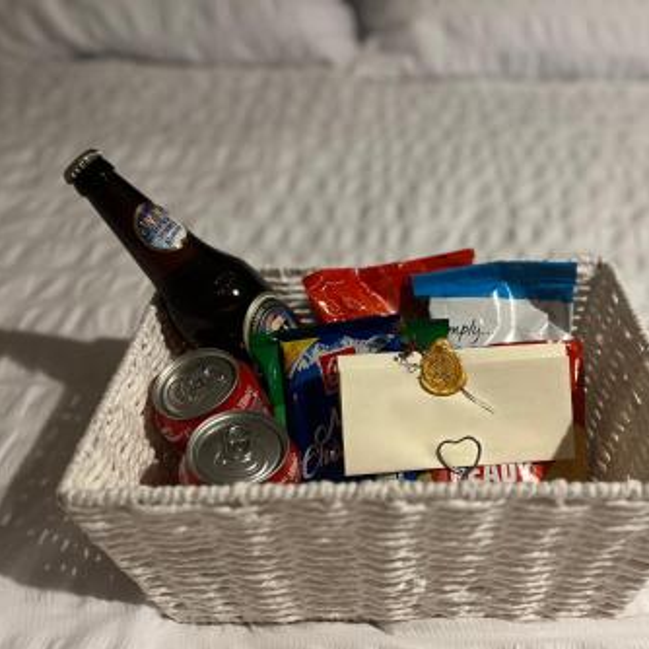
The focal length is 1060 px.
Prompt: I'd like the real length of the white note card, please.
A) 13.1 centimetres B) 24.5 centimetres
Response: A) 13.1 centimetres

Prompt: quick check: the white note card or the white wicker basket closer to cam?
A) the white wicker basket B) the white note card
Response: A) the white wicker basket

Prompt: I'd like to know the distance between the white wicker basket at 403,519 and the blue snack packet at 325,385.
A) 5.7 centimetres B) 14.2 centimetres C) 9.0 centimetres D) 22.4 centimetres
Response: B) 14.2 centimetres

